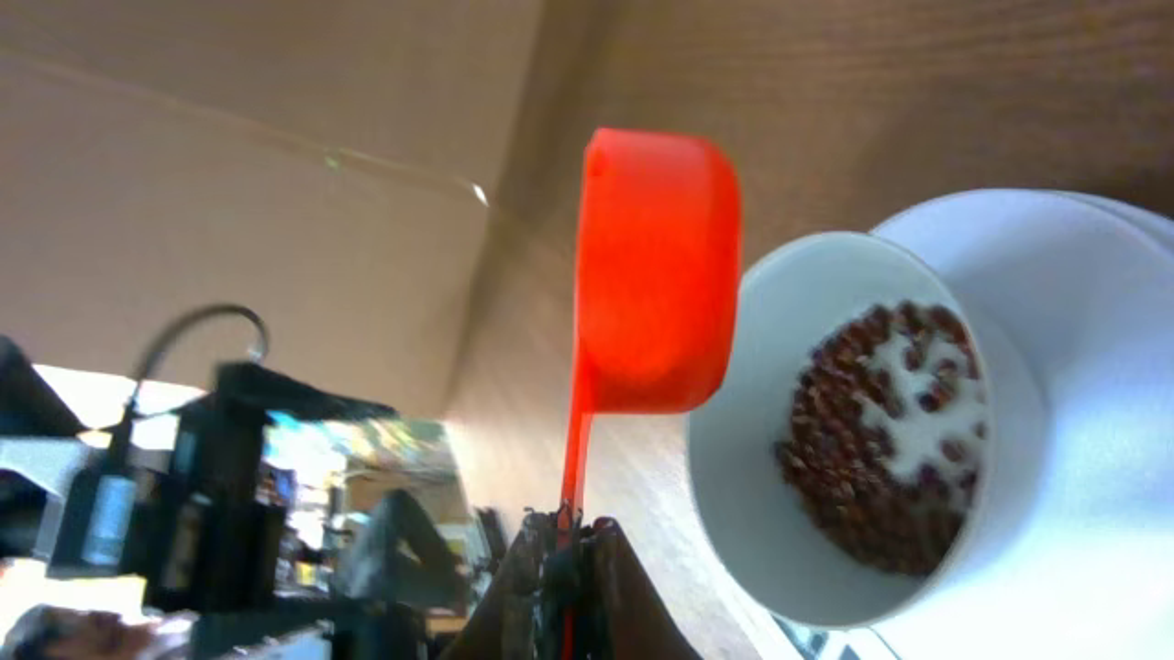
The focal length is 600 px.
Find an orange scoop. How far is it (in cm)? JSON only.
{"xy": [657, 266], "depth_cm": 9.9}
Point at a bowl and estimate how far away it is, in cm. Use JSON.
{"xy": [833, 274], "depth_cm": 20.9}
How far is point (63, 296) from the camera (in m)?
0.813
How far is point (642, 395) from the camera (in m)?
0.103
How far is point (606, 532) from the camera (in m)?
0.085
